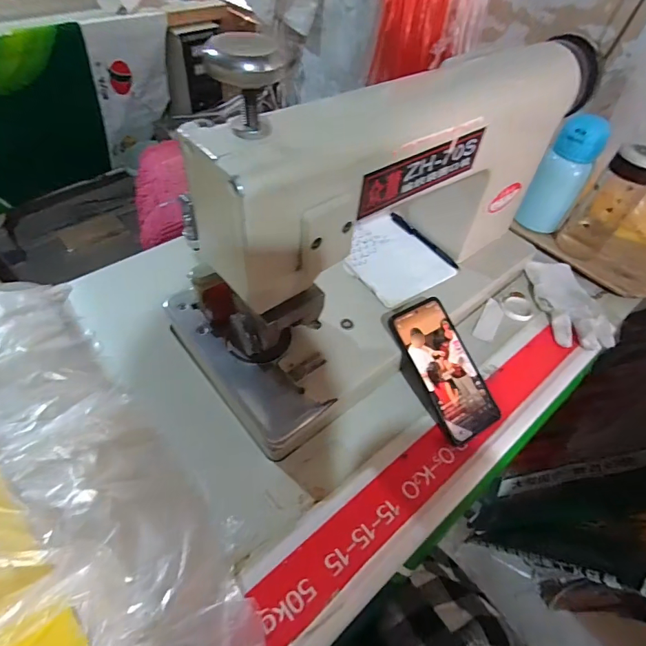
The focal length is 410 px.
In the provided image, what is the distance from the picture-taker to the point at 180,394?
0.476m

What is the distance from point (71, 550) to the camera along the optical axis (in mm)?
286

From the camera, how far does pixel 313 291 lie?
1.401 ft

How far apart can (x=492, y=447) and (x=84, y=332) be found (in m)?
0.514

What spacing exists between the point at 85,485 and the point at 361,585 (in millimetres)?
272

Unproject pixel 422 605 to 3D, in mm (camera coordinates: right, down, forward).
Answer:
(111, 315, 457)

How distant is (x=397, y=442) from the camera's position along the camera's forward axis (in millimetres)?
467

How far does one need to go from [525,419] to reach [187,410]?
402mm

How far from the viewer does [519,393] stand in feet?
1.680

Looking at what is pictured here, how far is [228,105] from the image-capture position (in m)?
1.593

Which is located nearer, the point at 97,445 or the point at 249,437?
the point at 97,445

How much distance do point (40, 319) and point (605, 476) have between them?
3.787ft

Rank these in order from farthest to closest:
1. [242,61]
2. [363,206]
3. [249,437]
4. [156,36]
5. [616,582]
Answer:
[156,36], [616,582], [249,437], [363,206], [242,61]

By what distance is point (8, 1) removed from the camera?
1.209 metres

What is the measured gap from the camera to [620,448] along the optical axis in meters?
0.942

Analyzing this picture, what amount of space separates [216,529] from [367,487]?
0.514ft

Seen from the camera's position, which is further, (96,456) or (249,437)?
(249,437)

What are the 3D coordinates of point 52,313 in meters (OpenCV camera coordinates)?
(-0.331, -0.011, 0.501)

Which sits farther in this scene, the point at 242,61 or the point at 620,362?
the point at 620,362

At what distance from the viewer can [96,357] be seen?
1.616 feet

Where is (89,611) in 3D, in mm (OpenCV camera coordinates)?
(-178, 221, 312)

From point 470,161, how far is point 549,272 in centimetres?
31.1

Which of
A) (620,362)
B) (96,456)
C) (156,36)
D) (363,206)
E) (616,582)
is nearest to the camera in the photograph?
(363,206)
